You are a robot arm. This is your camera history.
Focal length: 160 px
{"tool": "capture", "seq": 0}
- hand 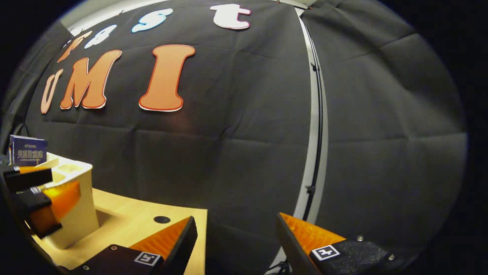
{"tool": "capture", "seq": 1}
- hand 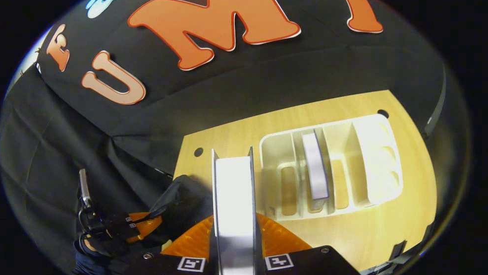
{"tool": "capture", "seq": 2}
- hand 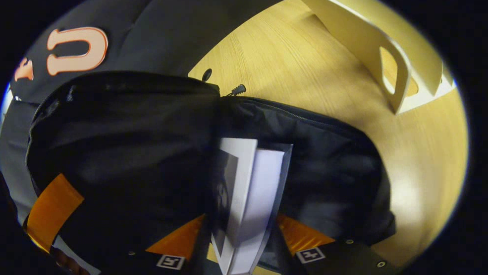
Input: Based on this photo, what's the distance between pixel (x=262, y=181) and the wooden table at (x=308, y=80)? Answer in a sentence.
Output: The 3D distance between pixel (x=262, y=181) and the wooden table at (x=308, y=80) comes to 0.215 m.
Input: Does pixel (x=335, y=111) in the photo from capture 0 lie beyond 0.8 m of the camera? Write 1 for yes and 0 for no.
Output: 0
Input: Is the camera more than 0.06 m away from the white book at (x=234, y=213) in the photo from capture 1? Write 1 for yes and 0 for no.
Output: 1
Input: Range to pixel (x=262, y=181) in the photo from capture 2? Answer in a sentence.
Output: The z-distance from the camera to pixel (x=262, y=181) in the photo from capture 2 is 0.089 m.
